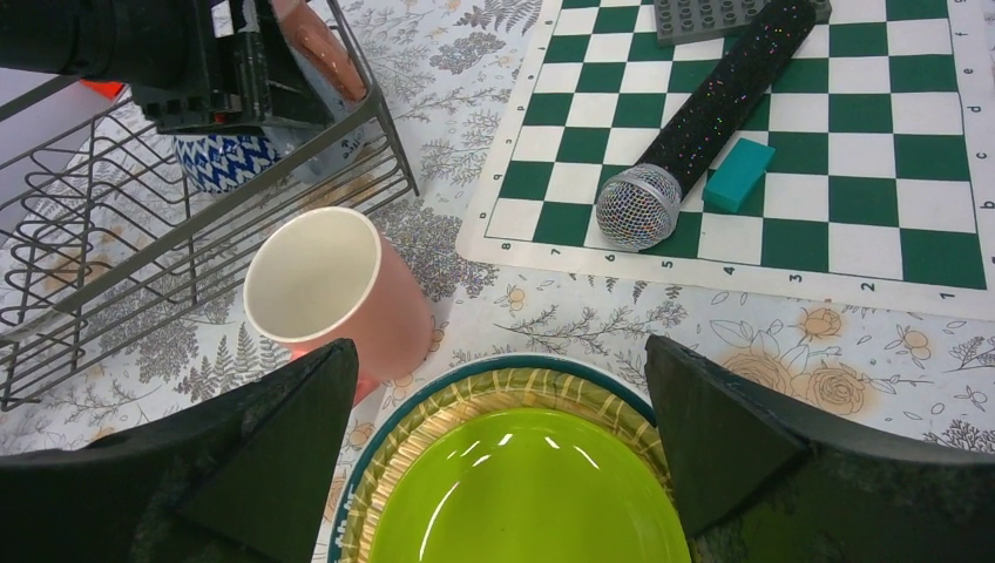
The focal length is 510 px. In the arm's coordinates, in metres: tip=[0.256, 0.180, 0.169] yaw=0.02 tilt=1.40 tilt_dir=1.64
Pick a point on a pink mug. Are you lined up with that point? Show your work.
Pink mug: pixel (333, 287)
Going straight down, the gripper lands at: (569, 444)
Offset right in the picture ≈ -0.140 m
Offset up in the picture ≈ 0.102 m
Picture right, in the arm's axes = (cos(yaw), sin(yaw)) = (cos(0.02), sin(0.02)) = (1.000, 0.020)
Picture up, in the arm's axes = (-sin(yaw), cos(yaw)) = (-0.020, 1.000)
Move = offset right × picture right + offset up × picture up = -0.140 × (1.000, 0.020) + 0.102 × (-0.020, 1.000) = (-0.142, 0.099) m
Goal = tip + move = (0.256, 0.180) + (-0.142, 0.099) = (0.114, 0.279) m
Distance to move = √((-0.142)² + 0.099²) = 0.173 m
Lined up (within 0.02 m)? 0.173 ≥ 0.02, so no
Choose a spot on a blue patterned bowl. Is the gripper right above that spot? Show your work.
Blue patterned bowl: pixel (222, 158)
Going straight down, the gripper lands at: (569, 444)
Offset right in the picture ≈ -0.272 m
Offset up in the picture ≈ 0.245 m
Picture right, in the arm's axes = (cos(yaw), sin(yaw)) = (cos(0.02), sin(0.02)) = (1.000, 0.020)
Picture up, in the arm's axes = (-sin(yaw), cos(yaw)) = (-0.020, 1.000)
Move = offset right × picture right + offset up × picture up = -0.272 × (1.000, 0.020) + 0.245 × (-0.020, 1.000) = (-0.277, 0.240) m
Goal = tip + move = (0.256, 0.180) + (-0.277, 0.240) = (-0.021, 0.420) m
Distance to move = √((-0.277)² + 0.240²) = 0.367 m
Lined up (within 0.02 m)? 0.367 ≥ 0.02, so no
